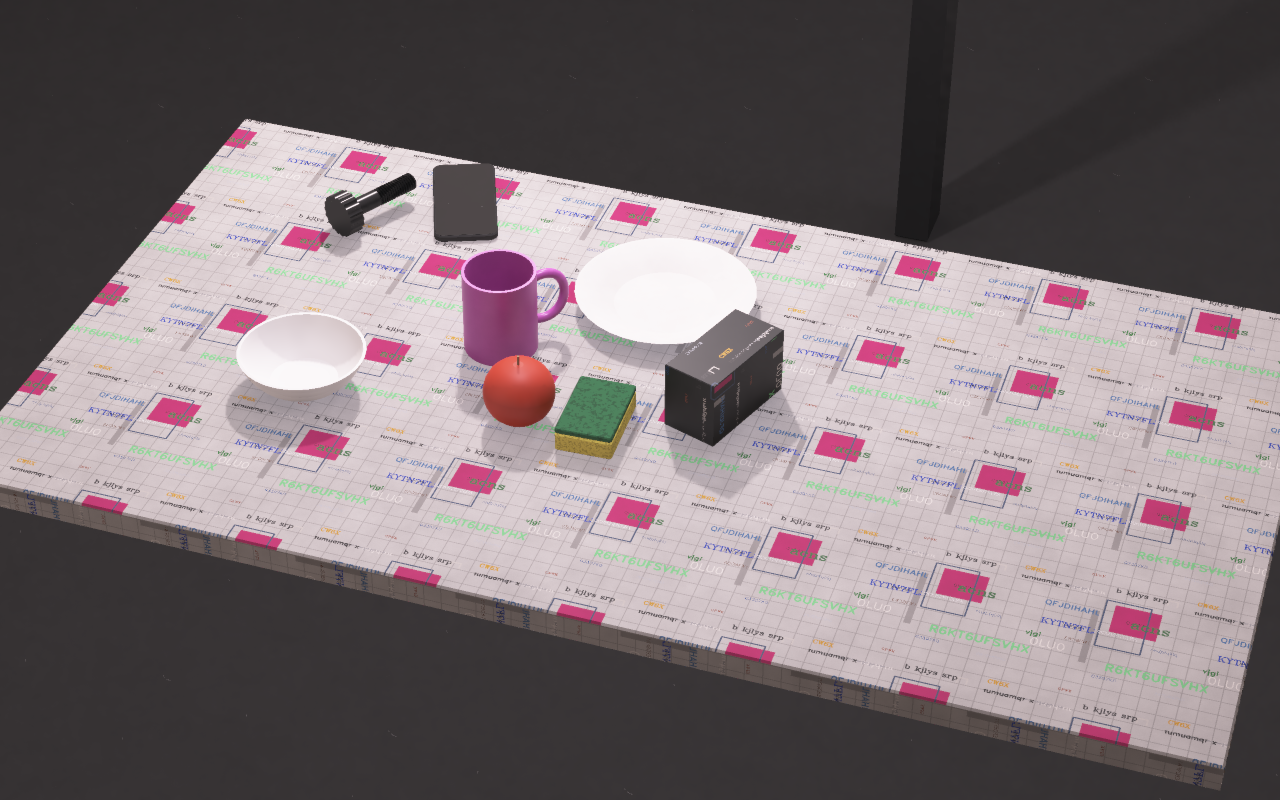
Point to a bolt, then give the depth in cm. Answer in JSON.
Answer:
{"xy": [354, 208], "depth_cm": 292.2}

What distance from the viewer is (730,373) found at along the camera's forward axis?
2.638 metres

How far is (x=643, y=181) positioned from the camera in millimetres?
4684

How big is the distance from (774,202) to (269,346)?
1.991 m

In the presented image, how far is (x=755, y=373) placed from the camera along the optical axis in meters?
2.680

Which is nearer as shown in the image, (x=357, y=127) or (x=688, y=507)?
(x=688, y=507)

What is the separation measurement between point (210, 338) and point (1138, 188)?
230.0 centimetres

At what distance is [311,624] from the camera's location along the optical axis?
3796mm

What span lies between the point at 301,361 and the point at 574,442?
315 millimetres

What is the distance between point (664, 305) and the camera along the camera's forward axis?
9.335ft

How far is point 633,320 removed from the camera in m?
2.824

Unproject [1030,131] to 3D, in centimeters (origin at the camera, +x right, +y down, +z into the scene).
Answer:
(69.2, -47.6, 481.8)

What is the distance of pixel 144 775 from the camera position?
11.696 ft

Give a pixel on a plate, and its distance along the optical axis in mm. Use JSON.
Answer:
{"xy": [663, 289], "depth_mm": 2868}

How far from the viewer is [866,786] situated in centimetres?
355.7

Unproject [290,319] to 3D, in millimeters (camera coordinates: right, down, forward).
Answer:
(-356, -82, 2768)

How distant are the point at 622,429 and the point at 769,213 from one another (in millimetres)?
1981

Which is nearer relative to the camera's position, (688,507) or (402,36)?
(688,507)

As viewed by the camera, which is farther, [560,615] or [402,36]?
[402,36]
